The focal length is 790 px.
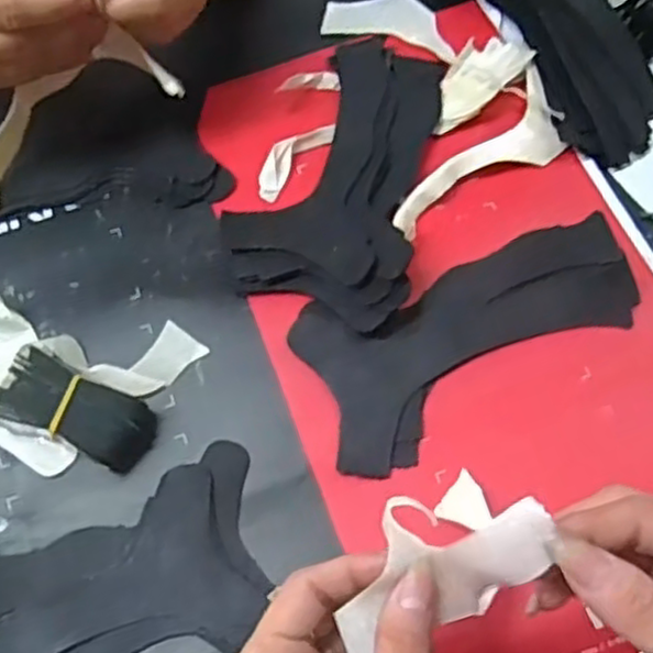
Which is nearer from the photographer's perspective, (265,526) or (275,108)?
(265,526)

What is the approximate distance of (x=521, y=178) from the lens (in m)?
0.489

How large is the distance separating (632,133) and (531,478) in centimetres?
22.8

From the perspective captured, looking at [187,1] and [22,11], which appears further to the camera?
[187,1]

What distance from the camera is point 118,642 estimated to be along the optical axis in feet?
1.263

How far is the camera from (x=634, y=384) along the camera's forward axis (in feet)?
1.405

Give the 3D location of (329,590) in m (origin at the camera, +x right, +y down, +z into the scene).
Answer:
(0.001, 0.098, 0.289)

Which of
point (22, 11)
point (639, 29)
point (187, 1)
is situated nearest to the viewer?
point (22, 11)

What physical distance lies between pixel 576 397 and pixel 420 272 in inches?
4.40

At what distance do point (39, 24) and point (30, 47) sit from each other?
0.016 metres

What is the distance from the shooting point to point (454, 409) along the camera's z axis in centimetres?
42.8

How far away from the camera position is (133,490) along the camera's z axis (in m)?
0.421

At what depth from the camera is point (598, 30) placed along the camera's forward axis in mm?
502

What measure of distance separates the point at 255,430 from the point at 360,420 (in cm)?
5.7

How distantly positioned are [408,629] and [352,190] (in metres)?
0.273

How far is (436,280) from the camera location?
46.0cm

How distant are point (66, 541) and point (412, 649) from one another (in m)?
0.218

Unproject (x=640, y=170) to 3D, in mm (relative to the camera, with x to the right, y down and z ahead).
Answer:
(193, -96, 491)

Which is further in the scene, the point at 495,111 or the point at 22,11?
the point at 495,111

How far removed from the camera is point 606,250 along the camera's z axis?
466 mm

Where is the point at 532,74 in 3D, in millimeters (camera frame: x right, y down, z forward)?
(131, -161, 509)

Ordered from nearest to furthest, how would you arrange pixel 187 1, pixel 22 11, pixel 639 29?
pixel 22 11, pixel 187 1, pixel 639 29

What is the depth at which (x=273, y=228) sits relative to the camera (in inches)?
18.22
